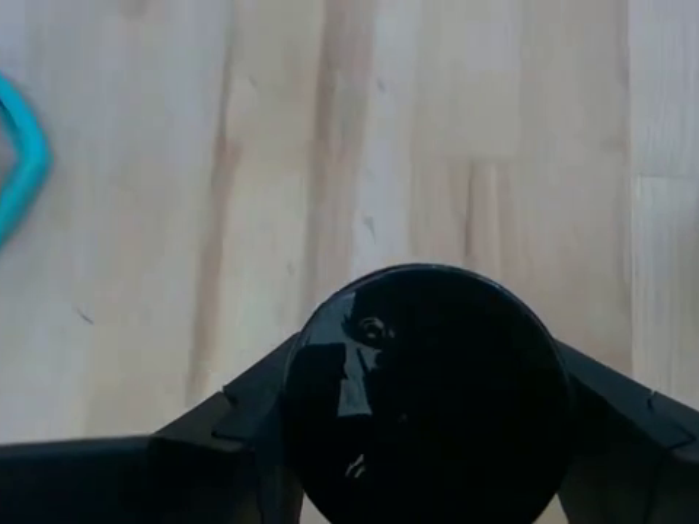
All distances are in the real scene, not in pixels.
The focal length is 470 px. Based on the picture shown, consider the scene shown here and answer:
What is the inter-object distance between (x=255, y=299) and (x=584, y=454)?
0.523ft

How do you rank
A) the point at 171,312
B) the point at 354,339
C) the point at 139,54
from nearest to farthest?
the point at 354,339 < the point at 171,312 < the point at 139,54

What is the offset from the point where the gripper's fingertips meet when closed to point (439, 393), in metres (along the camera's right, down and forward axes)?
(-0.003, 0.000, -0.038)

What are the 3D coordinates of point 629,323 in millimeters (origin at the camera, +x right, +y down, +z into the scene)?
(114, 25, 184)

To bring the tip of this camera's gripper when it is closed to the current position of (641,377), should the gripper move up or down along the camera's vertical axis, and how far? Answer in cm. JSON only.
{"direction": "down", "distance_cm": 2.6}

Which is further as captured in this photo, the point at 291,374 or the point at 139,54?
the point at 139,54

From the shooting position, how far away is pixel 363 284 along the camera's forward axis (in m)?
0.074

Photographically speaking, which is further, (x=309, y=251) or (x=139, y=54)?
(x=139, y=54)

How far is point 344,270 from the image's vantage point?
208mm

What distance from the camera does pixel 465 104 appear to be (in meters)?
0.211

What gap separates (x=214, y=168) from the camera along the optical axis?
8.94 inches

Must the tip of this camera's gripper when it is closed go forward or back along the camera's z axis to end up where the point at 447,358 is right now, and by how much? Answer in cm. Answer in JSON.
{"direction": "back", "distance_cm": 3.8}

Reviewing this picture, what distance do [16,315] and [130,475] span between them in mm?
240

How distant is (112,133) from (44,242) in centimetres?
6.3

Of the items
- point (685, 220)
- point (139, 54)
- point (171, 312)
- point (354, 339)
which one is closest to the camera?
point (354, 339)

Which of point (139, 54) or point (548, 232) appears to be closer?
point (548, 232)

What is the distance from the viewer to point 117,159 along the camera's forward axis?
237 mm

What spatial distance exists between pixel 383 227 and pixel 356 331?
138 millimetres

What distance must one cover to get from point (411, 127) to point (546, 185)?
0.214 feet

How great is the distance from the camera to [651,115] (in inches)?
7.71

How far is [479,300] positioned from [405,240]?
13.5cm

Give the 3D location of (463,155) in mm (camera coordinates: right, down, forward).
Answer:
(51, -48, 207)

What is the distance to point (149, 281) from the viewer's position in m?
0.223

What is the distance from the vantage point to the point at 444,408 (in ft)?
0.231

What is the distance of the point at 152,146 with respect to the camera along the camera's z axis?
235 mm

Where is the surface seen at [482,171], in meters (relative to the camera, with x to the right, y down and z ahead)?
(0.059, -0.040, 0.204)

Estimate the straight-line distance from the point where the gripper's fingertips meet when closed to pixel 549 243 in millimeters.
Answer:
113
